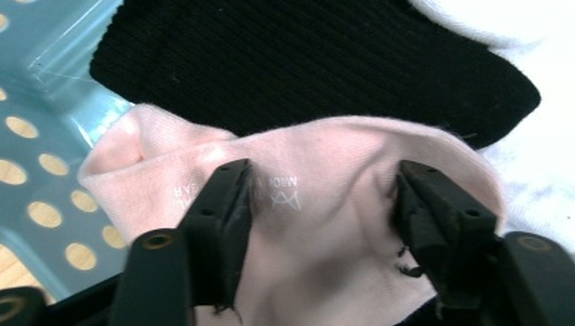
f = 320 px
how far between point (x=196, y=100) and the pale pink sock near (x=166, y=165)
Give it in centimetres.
Approximately 3.1 cm.
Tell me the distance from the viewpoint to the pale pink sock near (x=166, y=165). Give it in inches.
About 3.7 in from the camera.
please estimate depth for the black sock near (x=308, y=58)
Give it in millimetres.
Somewhere near 105 mm.
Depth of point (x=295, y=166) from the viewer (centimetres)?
9.3 cm from the camera.
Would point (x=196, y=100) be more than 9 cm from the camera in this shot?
Yes.
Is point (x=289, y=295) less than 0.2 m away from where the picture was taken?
Yes.
